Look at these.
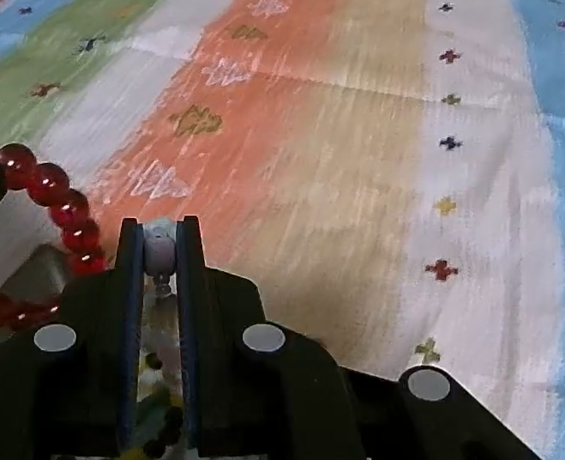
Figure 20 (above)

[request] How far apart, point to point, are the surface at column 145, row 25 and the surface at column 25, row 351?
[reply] 47.0 centimeters
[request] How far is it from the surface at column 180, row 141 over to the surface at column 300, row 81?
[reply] 11.9 centimeters
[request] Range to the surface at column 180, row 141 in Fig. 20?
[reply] 37.6 centimeters
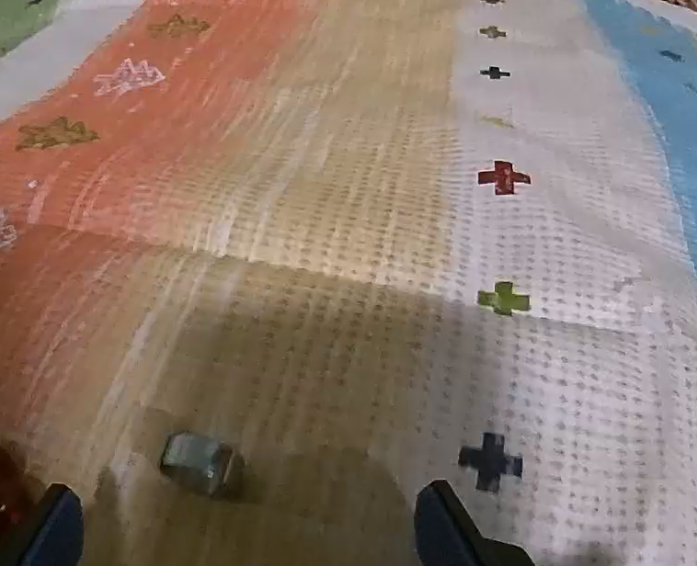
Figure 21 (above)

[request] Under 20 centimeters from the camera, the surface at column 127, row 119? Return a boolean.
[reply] False
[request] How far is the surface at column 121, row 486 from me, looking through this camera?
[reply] 12.2 centimeters
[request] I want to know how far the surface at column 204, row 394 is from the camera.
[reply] 14.2 centimeters
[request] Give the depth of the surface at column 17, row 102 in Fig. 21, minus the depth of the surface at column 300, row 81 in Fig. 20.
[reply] -17.5 centimeters
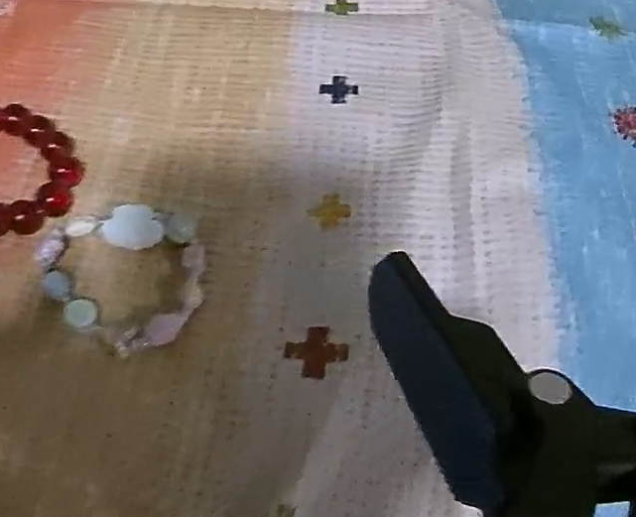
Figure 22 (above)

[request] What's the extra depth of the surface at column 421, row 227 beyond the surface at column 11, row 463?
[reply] 5.3 centimeters
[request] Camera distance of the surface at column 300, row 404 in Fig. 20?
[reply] 7.5 centimeters
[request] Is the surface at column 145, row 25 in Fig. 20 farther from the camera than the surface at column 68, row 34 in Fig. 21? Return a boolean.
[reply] True
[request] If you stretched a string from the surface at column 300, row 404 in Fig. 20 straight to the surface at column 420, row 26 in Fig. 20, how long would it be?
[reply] 48.8 centimeters
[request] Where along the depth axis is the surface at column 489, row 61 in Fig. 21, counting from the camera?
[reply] 29.3 centimeters
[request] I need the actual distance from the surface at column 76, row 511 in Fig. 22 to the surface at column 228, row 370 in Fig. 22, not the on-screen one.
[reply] 6.5 centimeters
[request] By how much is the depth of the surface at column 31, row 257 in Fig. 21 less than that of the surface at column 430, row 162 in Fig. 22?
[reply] 6.0 centimeters
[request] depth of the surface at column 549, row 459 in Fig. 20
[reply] 22.5 centimeters
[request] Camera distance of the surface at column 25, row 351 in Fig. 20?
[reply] 7.7 centimeters
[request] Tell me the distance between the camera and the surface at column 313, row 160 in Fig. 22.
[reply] 23.3 centimeters
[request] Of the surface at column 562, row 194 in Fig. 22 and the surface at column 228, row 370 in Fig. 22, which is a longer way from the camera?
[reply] The surface at column 562, row 194 in Fig. 22
